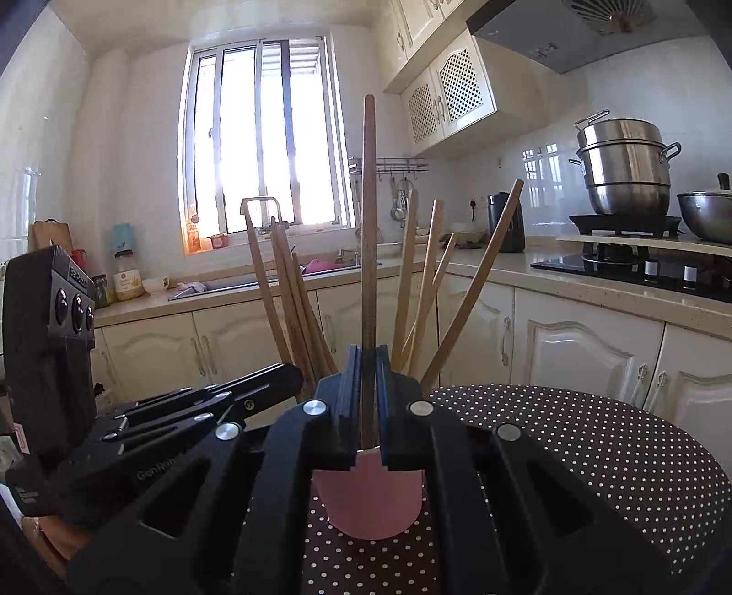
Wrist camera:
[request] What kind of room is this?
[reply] A kitchen
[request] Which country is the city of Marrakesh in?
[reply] Morocco
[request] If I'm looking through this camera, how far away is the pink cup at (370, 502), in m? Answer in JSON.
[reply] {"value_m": 0.14}
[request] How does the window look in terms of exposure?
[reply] The window is very bright and overexposed, so little can be seen through it.
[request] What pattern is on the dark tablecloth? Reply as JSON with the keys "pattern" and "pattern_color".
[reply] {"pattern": "polka dots", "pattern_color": "white"}
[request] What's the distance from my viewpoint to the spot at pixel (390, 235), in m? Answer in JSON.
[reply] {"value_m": 1.55}
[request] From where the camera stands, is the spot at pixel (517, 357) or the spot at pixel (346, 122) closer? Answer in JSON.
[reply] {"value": "spot at pixel (517, 357)"}
